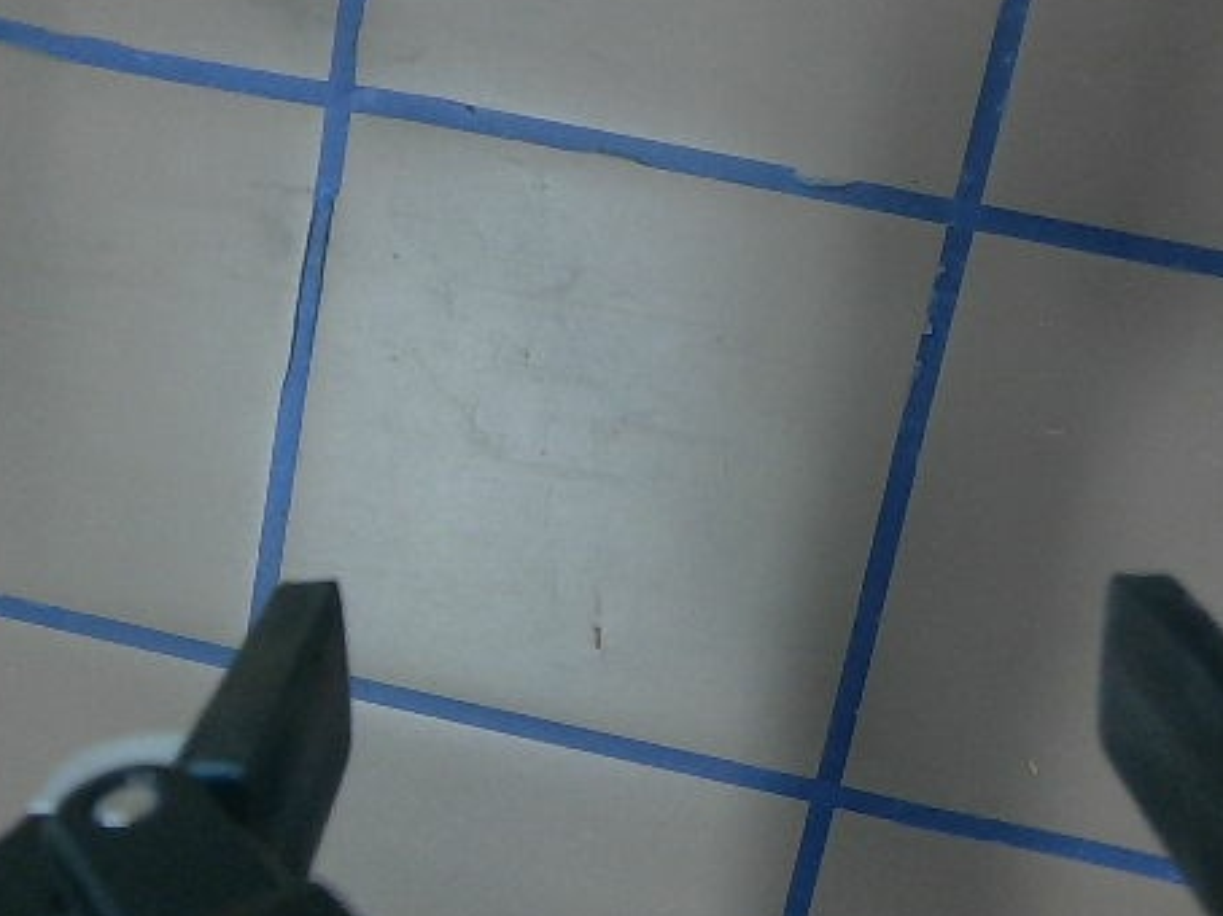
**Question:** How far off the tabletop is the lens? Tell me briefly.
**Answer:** The lens's height over the tabletop is 48.3 centimeters.

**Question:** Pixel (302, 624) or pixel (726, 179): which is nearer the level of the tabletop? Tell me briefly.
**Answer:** Of pixel (302, 624) and pixel (726, 179), pixel (726, 179) is lower.

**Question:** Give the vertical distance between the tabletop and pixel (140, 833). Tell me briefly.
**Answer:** Relative to the tabletop, the height of pixel (140, 833) is 39.9 centimeters.

